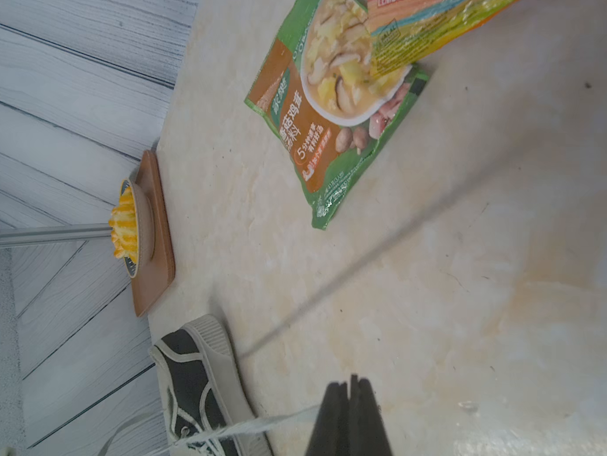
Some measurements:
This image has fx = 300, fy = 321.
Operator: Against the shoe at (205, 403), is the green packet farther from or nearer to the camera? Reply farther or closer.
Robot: closer
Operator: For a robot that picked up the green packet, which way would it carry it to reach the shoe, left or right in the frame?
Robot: left
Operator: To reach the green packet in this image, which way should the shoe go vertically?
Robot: up
